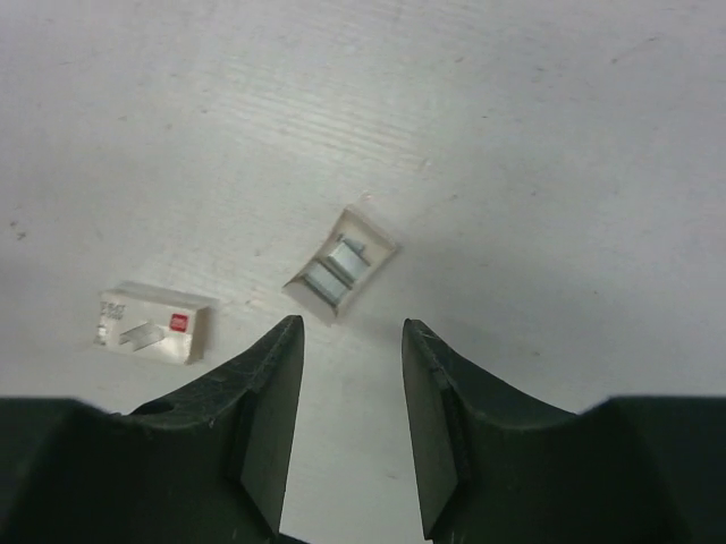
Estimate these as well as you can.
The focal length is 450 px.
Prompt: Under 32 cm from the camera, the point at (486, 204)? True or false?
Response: True

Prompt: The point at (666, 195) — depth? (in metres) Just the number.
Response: 0.21

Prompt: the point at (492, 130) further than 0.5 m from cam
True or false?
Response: False

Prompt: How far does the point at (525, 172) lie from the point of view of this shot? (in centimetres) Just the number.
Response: 21

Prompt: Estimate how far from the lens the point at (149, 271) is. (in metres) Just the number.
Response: 0.23

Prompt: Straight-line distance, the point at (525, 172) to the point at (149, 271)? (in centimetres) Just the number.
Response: 20

